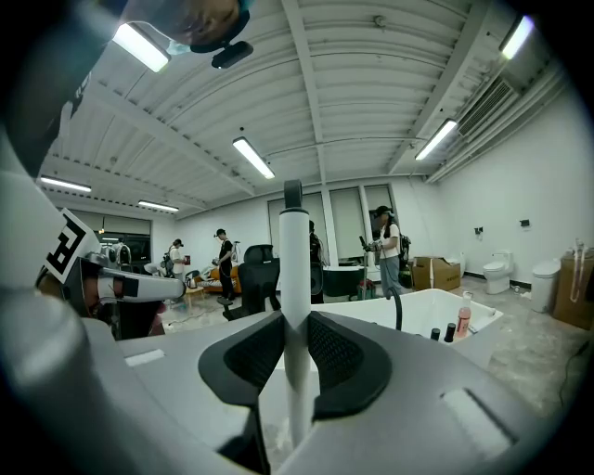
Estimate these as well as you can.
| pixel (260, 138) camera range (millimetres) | 1903 |
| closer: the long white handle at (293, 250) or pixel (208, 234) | long white handle at (293, 250) |
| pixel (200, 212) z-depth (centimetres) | 415 |
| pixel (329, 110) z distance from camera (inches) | 58 |
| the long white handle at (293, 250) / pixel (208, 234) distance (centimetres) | 485 |
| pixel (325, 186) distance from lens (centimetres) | 352 |
